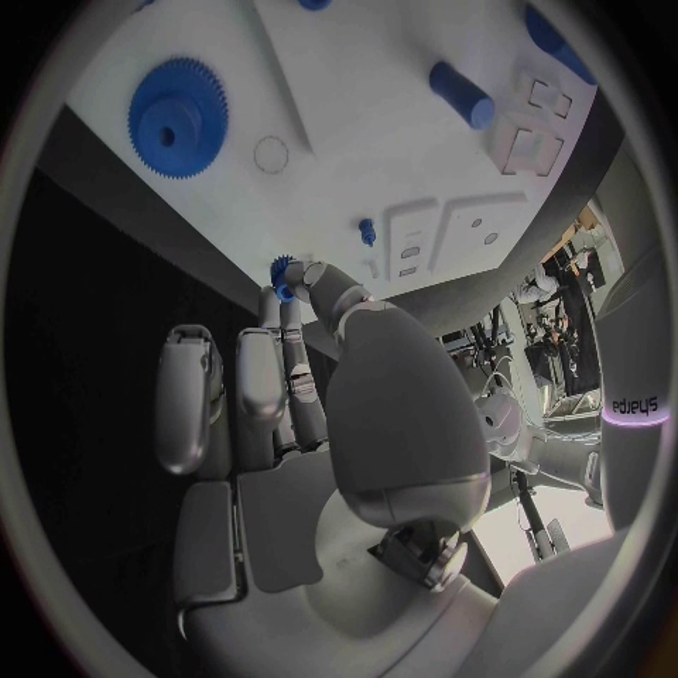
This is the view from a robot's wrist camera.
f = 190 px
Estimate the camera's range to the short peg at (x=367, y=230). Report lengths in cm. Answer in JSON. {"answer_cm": 15.5}
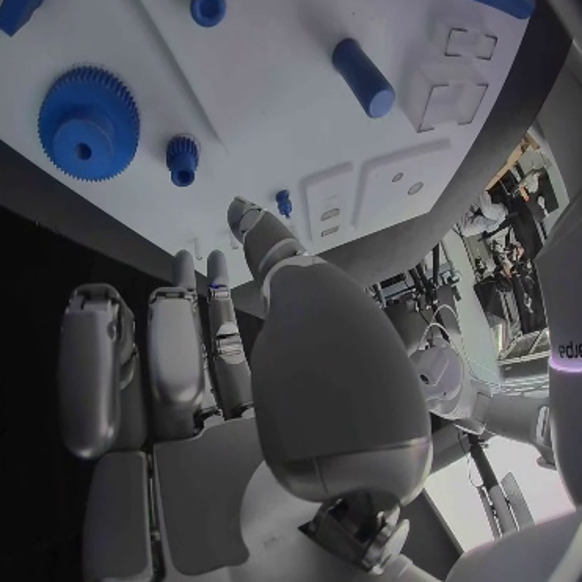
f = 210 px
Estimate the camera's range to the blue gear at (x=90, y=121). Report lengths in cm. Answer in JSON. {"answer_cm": 5.6}
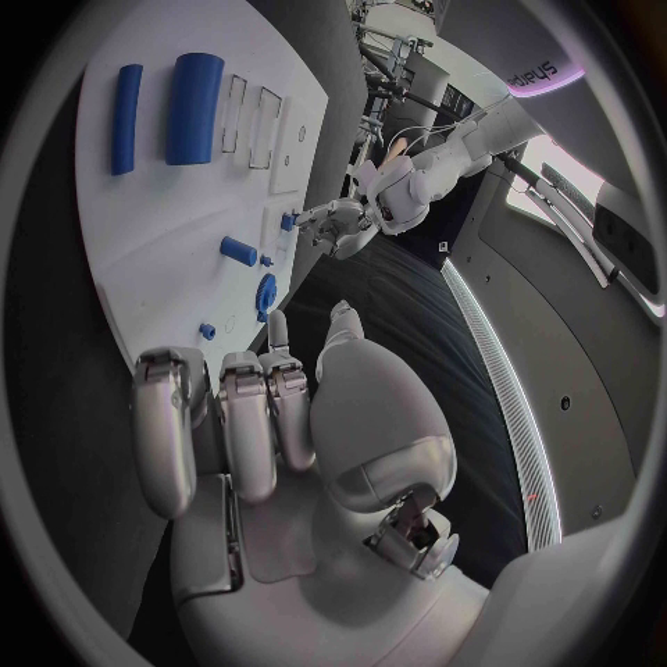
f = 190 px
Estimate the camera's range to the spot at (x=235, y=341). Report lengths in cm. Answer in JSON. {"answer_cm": 26.9}
